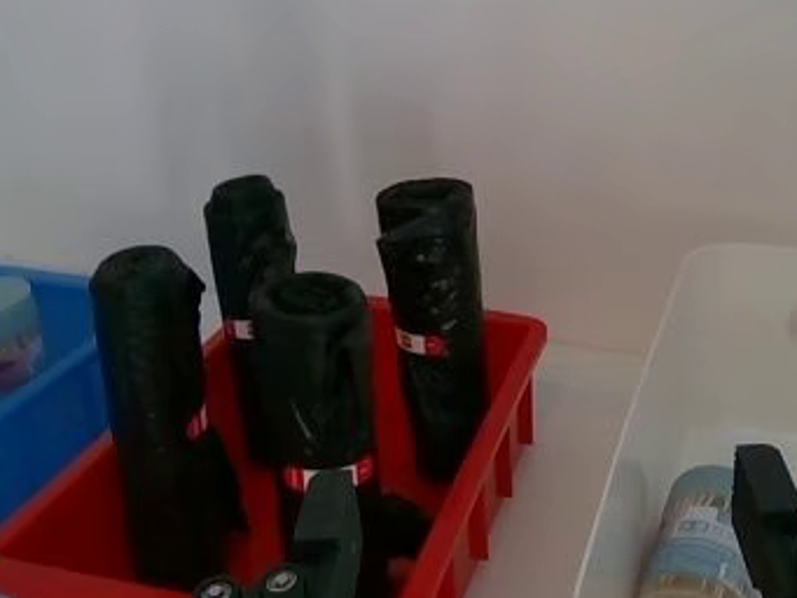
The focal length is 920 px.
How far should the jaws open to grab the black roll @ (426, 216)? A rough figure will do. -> Approximately 4cm
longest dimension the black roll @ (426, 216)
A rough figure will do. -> Approximately 16cm
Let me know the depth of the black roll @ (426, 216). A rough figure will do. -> Approximately 43cm
